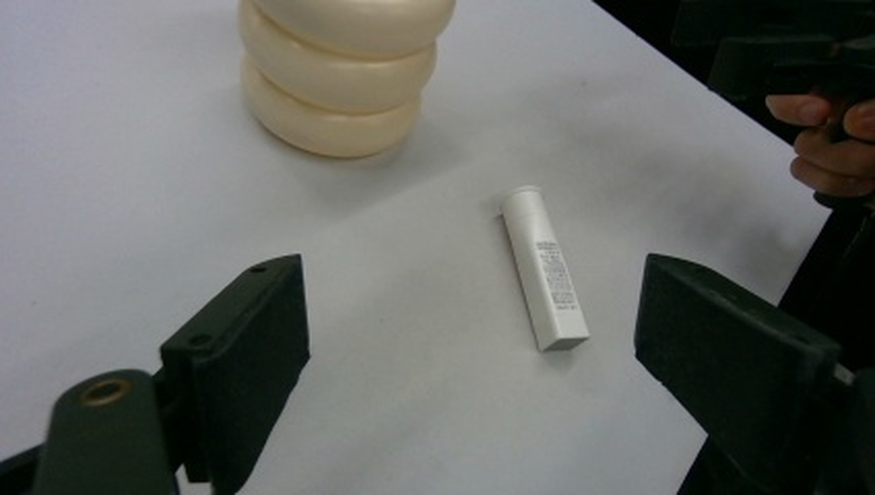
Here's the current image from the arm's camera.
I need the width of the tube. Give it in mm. roughly 25 mm
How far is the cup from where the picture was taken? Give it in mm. roughly 207 mm
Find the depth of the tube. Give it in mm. roughly 229 mm
